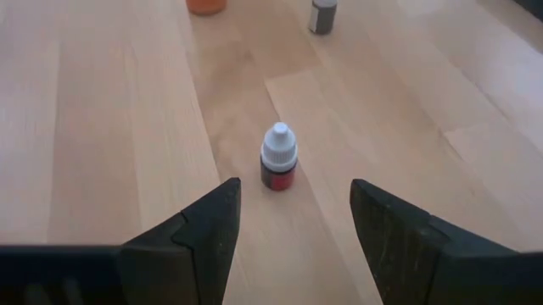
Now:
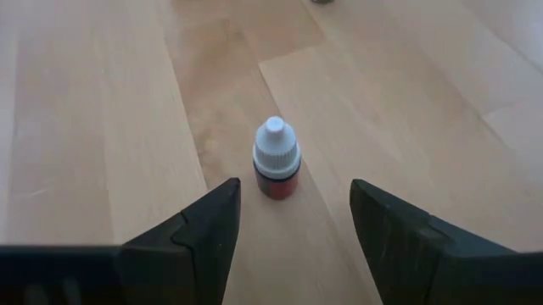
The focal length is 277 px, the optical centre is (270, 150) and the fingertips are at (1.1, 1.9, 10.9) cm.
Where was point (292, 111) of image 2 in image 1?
[291, 121]
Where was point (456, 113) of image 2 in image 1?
[423, 129]
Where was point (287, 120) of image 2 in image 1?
[289, 126]
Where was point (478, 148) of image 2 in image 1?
[438, 158]
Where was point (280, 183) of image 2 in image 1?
[281, 176]
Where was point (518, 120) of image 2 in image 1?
[472, 139]
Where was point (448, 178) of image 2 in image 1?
[413, 179]
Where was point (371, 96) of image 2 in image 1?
[355, 112]
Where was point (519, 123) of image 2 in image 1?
[472, 141]
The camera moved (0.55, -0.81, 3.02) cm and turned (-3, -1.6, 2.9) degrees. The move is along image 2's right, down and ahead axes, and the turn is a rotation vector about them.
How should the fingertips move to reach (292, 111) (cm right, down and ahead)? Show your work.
In image 1: (291, 121)
Lens distortion: small
Corrected for the turn = (291, 121) rotated by (3, 1.6, -2.9) degrees = (297, 105)
Disparity in y = 105 - 111 = -6 px, too small to triangulate
Estimated depth ≈ 14.7 cm
Right of the camera = (x - centre x) · depth / focal length = (292 - 270) · 14.7 / 277 = 1.2 cm
Down from the camera = (y - centre y) · depth / focal length = (111 - 150) · 14.7 / 277 = -2.1 cm
Offset = (right, down, depth) - fingertips = (1.2, -2.1, 14.7) - (1.1, 1.9, 10.9) = (0.1, -4.0, 3.8) cm
Between the fingers? no
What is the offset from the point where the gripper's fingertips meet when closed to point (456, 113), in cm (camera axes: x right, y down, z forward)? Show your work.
In image 1: (423, 129)
Lens distortion: small, but the parallax is too slight for a reliable depth
Estimated depth ≈ 14.0 cm
Right of the camera = (x - centre x) · depth / focal length = (456 - 270) · 14.0 / 277 = 9.4 cm
Down from the camera = (y - centre y) · depth / focal length = (113 - 150) · 14.0 / 277 = -1.9 cm
Offset = (right, down, depth) - fingertips = (9.4, -1.9, 14.0) - (1.1, 1.9, 10.9) = (8.3, -3.8, 3.1) cm
Between the fingers? no
